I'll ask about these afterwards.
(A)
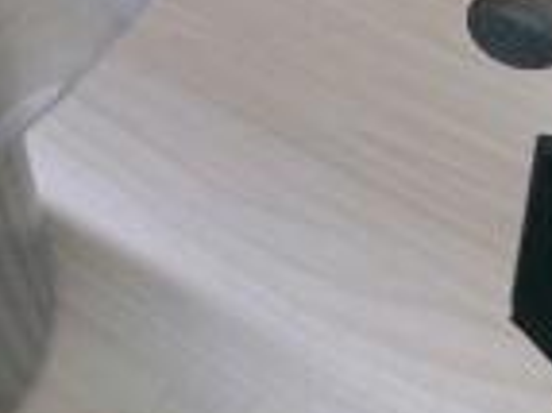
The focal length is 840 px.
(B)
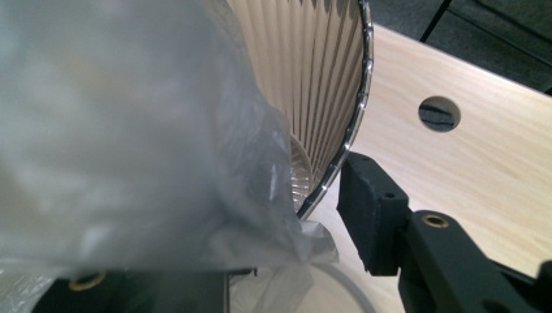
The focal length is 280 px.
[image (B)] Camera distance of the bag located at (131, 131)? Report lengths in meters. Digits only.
0.163
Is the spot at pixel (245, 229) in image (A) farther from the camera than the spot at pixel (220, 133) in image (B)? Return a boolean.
true
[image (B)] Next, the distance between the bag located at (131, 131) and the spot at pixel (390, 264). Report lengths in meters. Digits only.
0.150
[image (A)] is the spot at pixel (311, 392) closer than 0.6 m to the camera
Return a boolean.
true
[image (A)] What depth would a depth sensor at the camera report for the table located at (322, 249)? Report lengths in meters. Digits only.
0.358
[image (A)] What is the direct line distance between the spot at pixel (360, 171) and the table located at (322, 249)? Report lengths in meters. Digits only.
0.040
